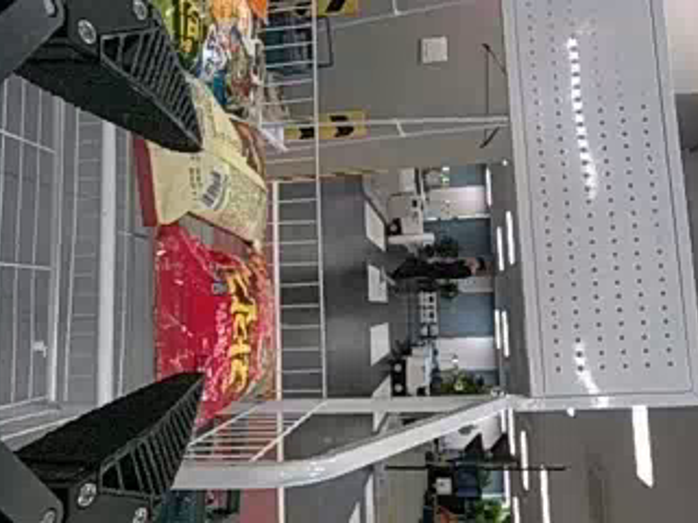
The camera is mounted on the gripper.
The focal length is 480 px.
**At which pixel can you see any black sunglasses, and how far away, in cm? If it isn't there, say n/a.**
n/a

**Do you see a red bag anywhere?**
Yes

